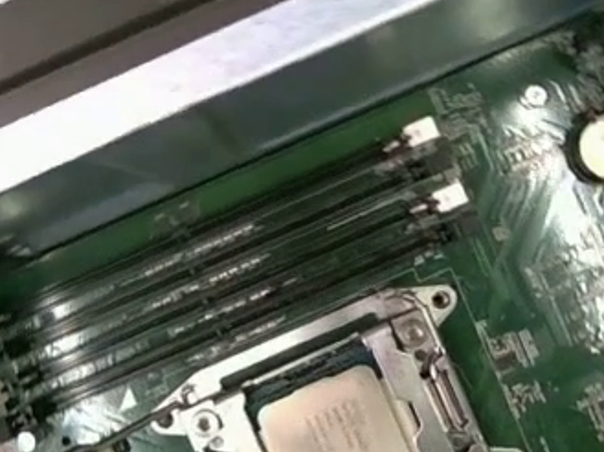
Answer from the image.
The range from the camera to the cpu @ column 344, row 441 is 0.220 metres.
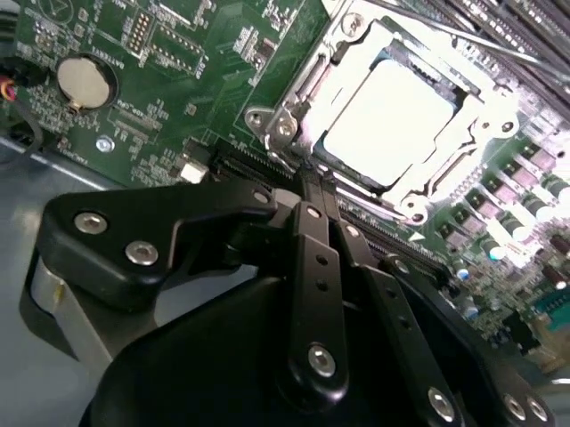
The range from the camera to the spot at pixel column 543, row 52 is 0.135 metres.
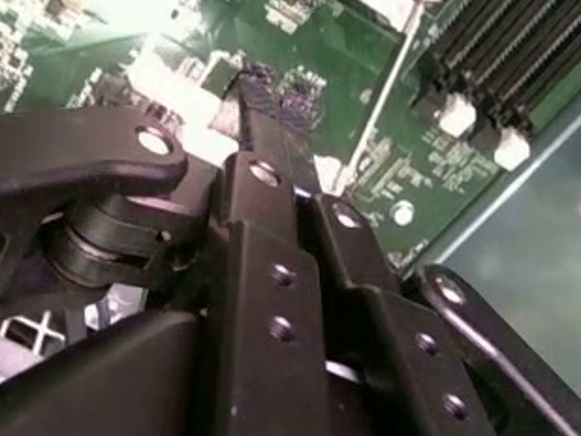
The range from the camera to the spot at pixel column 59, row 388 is 0.068 metres.
